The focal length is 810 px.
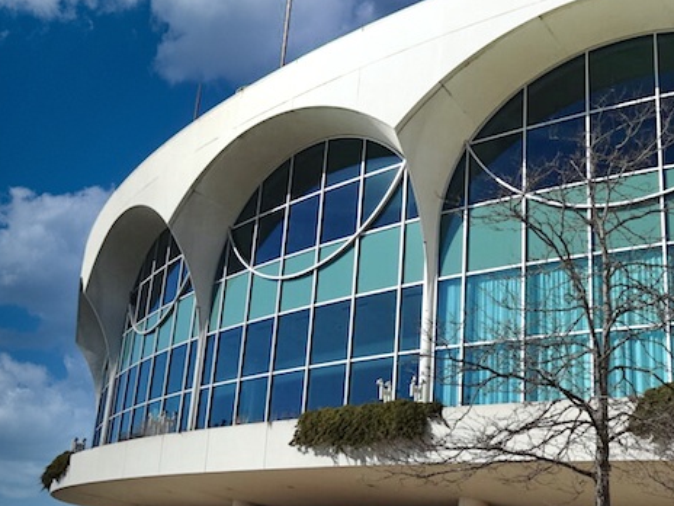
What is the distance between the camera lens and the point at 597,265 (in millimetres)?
17619

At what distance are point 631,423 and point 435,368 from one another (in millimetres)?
6189

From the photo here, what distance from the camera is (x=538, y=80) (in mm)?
20595

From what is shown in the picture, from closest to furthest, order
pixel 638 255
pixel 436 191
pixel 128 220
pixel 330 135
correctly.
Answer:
pixel 638 255 → pixel 436 191 → pixel 330 135 → pixel 128 220

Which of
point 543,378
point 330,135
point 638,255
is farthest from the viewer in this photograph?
point 330,135

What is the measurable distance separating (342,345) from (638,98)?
9.78m

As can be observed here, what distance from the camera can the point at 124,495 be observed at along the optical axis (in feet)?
103

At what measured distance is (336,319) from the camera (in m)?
22.4

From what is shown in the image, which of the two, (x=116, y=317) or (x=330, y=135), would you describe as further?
(x=116, y=317)

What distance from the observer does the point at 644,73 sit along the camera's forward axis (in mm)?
18943

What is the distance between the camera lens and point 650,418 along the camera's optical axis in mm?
13376

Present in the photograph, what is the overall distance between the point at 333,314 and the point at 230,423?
5.01 meters

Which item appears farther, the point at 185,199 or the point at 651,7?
the point at 185,199

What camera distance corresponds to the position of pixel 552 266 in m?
18.5

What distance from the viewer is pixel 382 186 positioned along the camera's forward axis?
22.9m

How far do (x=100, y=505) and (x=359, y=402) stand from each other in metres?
23.1

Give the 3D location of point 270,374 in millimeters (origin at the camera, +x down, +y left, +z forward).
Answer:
(3494, 1885, 23608)

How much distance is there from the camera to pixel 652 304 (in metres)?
12.1

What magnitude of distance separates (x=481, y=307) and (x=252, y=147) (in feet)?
32.3

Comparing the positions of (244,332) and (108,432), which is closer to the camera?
(244,332)

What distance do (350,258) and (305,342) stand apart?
8.83ft

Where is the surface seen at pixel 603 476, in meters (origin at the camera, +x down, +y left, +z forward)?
(3.29, -3.93, 11.69)

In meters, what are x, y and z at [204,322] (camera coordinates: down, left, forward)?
(2.24, 4.28, 26.82)
